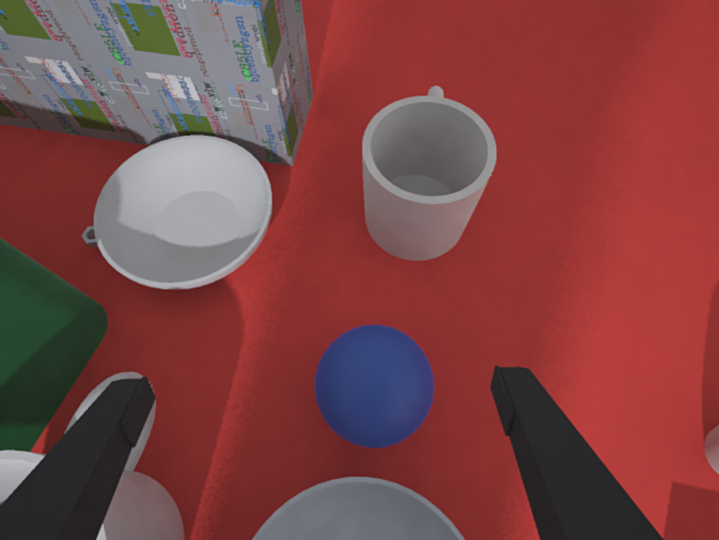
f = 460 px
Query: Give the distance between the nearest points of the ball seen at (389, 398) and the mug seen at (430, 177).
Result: 6.0 cm.
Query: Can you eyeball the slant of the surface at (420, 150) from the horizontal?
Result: 88 degrees.
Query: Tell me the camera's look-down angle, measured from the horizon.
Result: 66 degrees.
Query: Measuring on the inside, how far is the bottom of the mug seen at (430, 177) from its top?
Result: 6.9 cm.
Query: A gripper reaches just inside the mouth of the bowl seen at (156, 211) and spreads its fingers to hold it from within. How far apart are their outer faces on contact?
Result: 10.8 cm.
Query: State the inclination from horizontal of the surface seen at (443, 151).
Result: 88 degrees.
